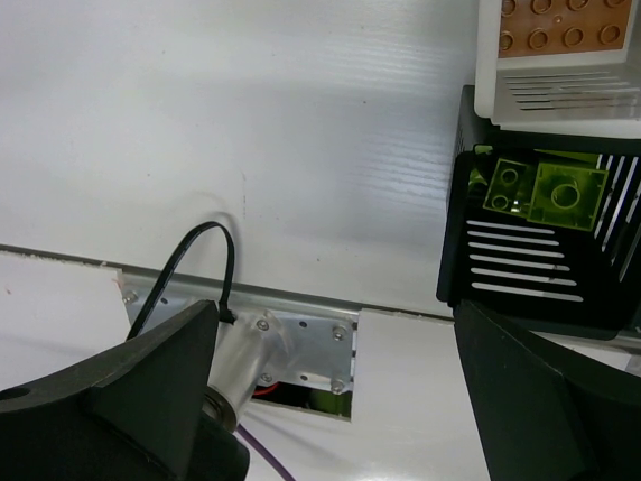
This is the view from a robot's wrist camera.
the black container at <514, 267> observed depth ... 22.0 cm
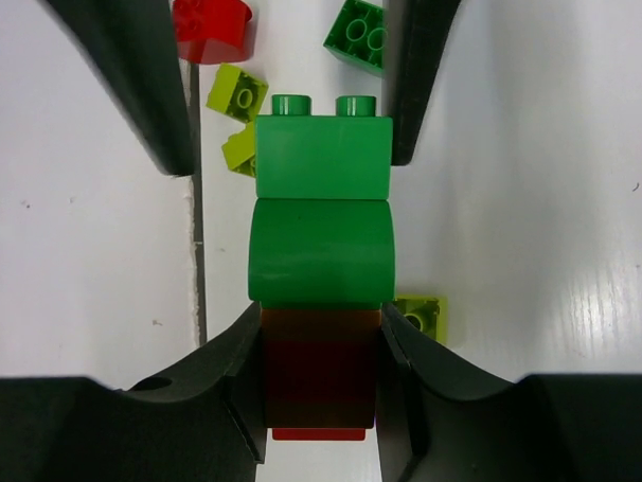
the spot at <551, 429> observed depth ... 3.5 cm
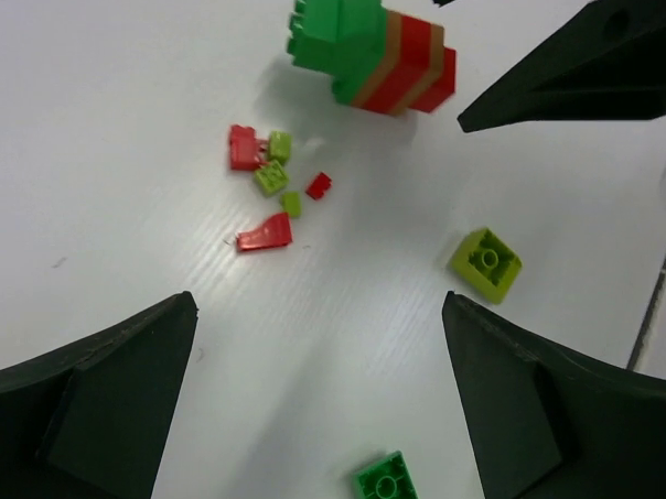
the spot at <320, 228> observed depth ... 28.4 cm
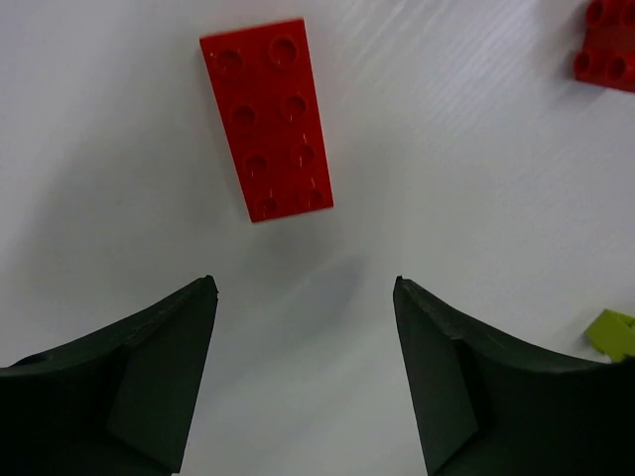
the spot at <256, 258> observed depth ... 17.4 cm
